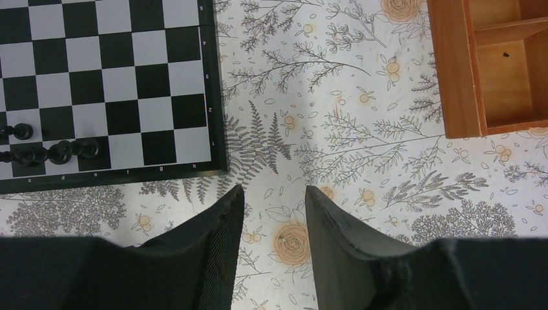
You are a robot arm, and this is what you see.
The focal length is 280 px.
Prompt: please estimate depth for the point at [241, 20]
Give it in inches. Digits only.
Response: 11.0

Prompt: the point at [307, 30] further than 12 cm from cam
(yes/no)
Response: Yes

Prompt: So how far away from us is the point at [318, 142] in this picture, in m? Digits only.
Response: 0.282

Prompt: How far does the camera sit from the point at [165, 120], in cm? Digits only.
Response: 26.4

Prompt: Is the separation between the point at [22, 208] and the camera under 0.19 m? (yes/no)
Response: No

